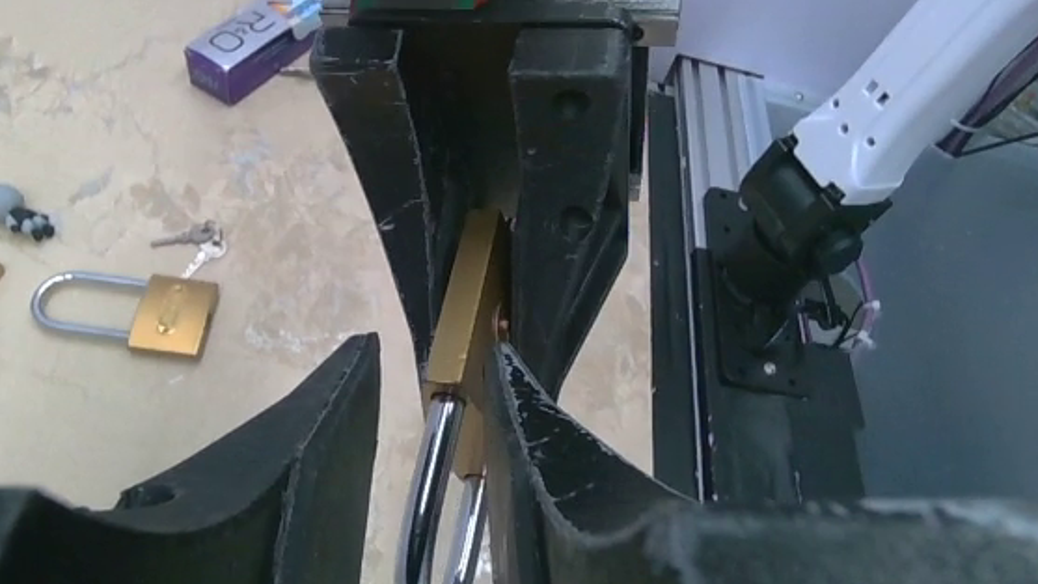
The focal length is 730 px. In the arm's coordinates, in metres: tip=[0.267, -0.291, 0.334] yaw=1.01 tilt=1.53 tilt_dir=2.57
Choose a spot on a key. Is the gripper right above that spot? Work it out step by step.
Key: at (204, 232)
Going straight down, the gripper lands at: (422, 392)
Gap right in the image: about -0.141 m
Gap up in the image: about 0.272 m
Image right, in the arm's axes = (cos(yaw), sin(yaw)) = (cos(1.01), sin(1.01)) = (0.532, 0.847)
Image up, in the arm's axes = (-sin(yaw), cos(yaw)) = (-0.847, 0.532)
Move = gap right * image right + gap up * image up = -0.141 * (0.532, 0.847) + 0.272 * (-0.847, 0.532) = (-0.305, 0.025) m
New position = tip + move = (0.267, -0.291) + (-0.305, 0.025) = (-0.038, -0.266) m
Distance to move = sqrt((-0.305)^2 + 0.025^2) = 0.306 m
Lined up (within 0.02 m)? 0.306 >= 0.02, so no
